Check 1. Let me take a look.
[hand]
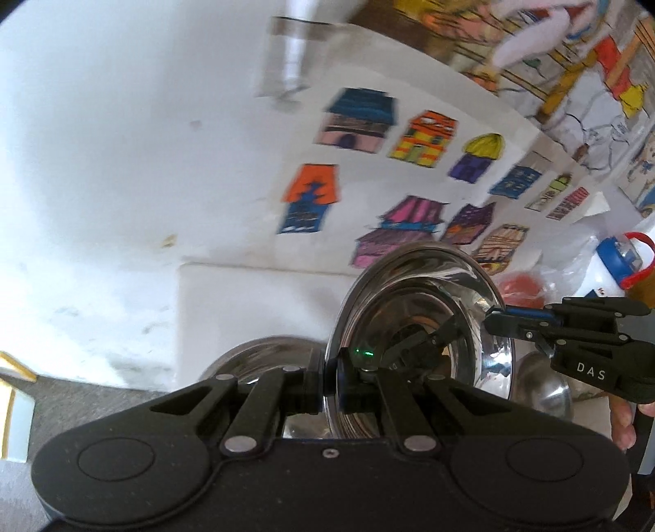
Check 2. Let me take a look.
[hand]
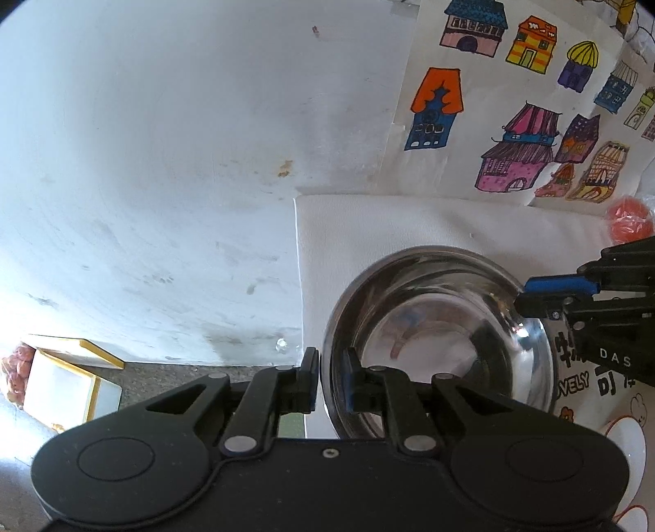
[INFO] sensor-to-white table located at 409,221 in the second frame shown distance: 26 cm
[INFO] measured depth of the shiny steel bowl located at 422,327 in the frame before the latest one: 20 cm
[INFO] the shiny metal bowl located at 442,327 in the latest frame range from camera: 20 cm
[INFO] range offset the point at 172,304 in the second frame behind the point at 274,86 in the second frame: 27 cm
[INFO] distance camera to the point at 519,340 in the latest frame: 19 cm
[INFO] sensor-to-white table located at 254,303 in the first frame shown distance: 28 cm
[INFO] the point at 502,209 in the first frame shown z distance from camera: 28 cm
